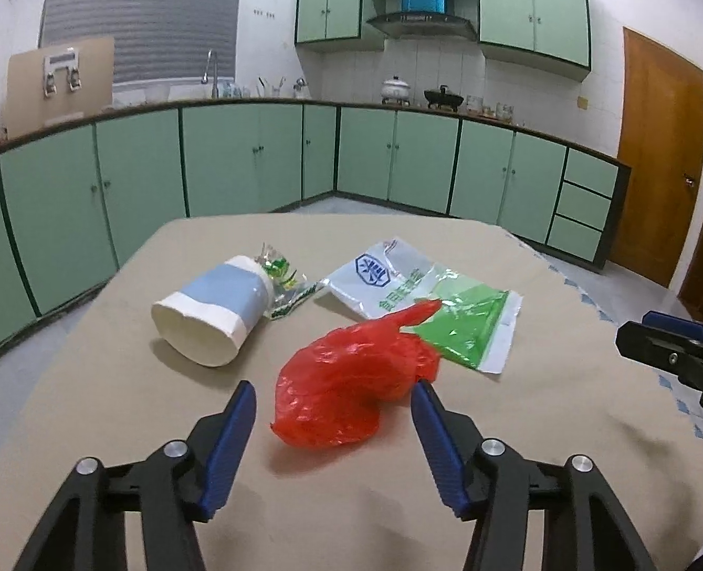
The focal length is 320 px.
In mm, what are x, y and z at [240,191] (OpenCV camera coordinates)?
(-621, -541, 1698)

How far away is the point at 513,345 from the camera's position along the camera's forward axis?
9.72 inches

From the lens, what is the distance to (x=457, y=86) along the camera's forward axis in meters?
2.15

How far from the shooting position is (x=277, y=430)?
13.2 cm

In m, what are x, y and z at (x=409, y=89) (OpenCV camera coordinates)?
(0.474, -1.541, 2.164)

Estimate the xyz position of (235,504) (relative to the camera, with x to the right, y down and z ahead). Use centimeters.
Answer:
(-5.5, 10.5, 12.1)

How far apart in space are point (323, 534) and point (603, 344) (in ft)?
1.01

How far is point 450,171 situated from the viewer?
2034 millimetres

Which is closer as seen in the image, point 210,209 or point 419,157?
point 210,209

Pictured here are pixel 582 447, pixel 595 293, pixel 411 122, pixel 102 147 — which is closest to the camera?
pixel 582 447

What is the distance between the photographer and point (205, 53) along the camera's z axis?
158.2 centimetres

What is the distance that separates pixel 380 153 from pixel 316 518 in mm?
2378

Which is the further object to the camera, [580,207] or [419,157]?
[419,157]

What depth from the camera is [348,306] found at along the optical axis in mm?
278

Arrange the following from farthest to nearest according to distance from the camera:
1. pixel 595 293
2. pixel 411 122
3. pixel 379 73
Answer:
1. pixel 379 73
2. pixel 411 122
3. pixel 595 293

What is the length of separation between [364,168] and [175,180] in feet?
4.76

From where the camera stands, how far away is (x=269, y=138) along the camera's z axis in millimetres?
1736

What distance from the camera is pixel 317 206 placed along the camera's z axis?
228.1cm

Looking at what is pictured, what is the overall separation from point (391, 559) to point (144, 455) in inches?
5.52

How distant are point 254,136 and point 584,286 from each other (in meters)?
2.09

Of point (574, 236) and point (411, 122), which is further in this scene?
point (411, 122)

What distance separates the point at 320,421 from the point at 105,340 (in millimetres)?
200

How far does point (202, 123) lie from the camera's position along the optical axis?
51.59 inches
